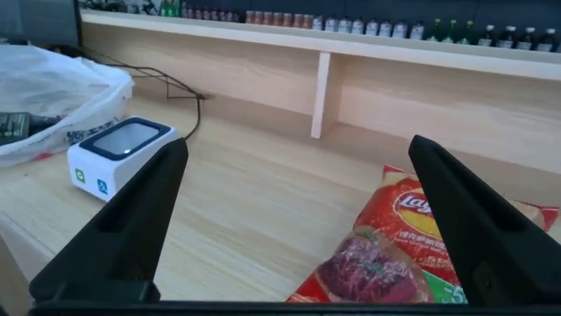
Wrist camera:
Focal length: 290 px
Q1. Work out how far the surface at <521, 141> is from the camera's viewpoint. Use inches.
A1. 18.1 inches

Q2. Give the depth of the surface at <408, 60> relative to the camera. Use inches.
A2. 16.4 inches

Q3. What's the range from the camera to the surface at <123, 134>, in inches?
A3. 15.2 inches

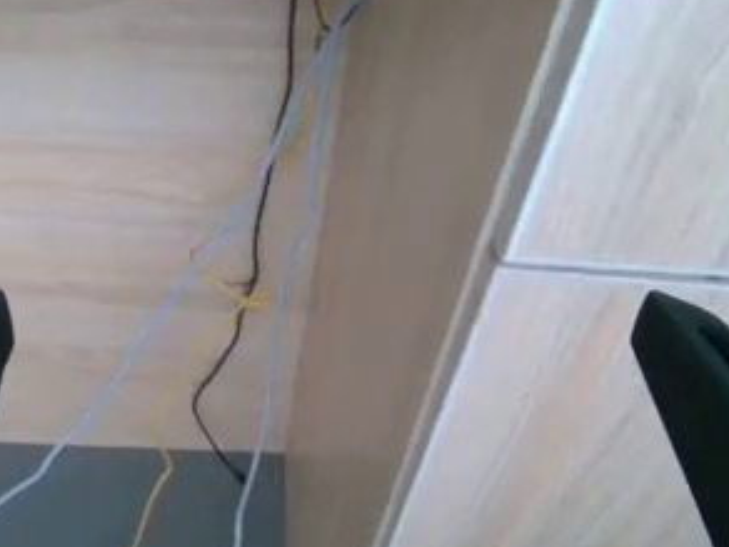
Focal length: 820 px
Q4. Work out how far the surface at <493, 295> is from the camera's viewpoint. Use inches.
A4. 14.6 inches

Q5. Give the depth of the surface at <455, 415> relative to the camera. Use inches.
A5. 16.6 inches

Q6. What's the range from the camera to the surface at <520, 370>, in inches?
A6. 15.9 inches

